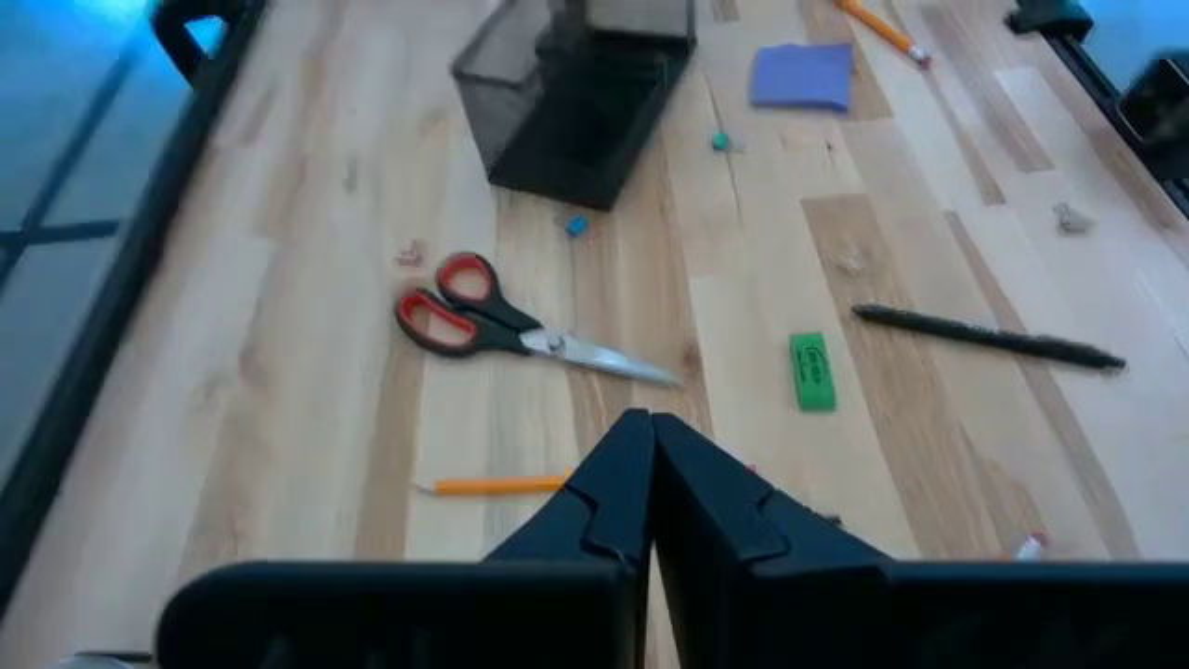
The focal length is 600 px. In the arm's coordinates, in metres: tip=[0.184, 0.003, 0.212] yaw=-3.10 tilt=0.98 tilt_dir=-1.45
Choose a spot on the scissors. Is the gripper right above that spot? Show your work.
Scissors: pixel (496, 326)
Where the gripper would land: (671, 651)
Error right in the picture ≈ -0.099 m
Error up in the picture ≈ 0.188 m
Picture right, in the arm's axes = (cos(yaw), sin(yaw)) = (cos(-3.10), sin(-3.10)) = (-0.999, -0.042)
Picture up, in the arm's axes = (-sin(yaw), cos(yaw)) = (0.042, -0.999)
Move = error right × picture right + error up × picture up = -0.099 × (-0.999, -0.042) + 0.188 × (0.042, -0.999) = (0.107, -0.184) m
Target = tip + move = (0.184, 0.003) + (0.107, -0.184) = (0.291, -0.181) m
Length of the move = √(0.107² + (-0.184)²) = 0.213 m
Lined up (within 0.02 m)? 0.213 ≥ 0.02, so no
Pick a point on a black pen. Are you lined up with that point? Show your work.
Black pen: pixel (1030, 344)
Where the gripper would land: (671, 651)
Error right in the picture ≈ 0.218 m
Error up in the picture ≈ 0.153 m
Picture right, in the arm's axes = (cos(yaw), sin(yaw)) = (cos(-3.10), sin(-3.10)) = (-0.999, -0.042)
Picture up, in the arm's axes = (-sin(yaw), cos(yaw)) = (0.042, -0.999)
Move = error right × picture right + error up × picture up = 0.218 × (-0.999, -0.042) + 0.153 × (0.042, -0.999) = (-0.211, -0.162) m
Target = tip + move = (0.184, 0.003) + (-0.211, -0.162) = (-0.027, -0.159) m
Length of the move = √((-0.211)² + (-0.162)²) = 0.266 m
Lined up (within 0.02 m)? 0.266 ≥ 0.02, so no
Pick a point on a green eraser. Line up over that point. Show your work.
Green eraser: pixel (810, 363)
Where the gripper would land: (671, 651)
Error right in the picture ≈ 0.091 m
Error up in the picture ≈ 0.148 m
Picture right, in the arm's axes = (cos(yaw), sin(yaw)) = (cos(-3.10), sin(-3.10)) = (-0.999, -0.042)
Picture up, in the arm's axes = (-sin(yaw), cos(yaw)) = (0.042, -0.999)
Move = error right × picture right + error up × picture up = 0.091 × (-0.999, -0.042) + 0.148 × (0.042, -0.999) = (-0.085, -0.152) m
Target = tip + move = (0.184, 0.003) + (-0.085, -0.152) = (0.099, -0.149) m
Length of the move = √((-0.085)² + (-0.152)²) = 0.174 m
Lined up already (within 0.02 m)? 0.174 ≥ 0.02, so no
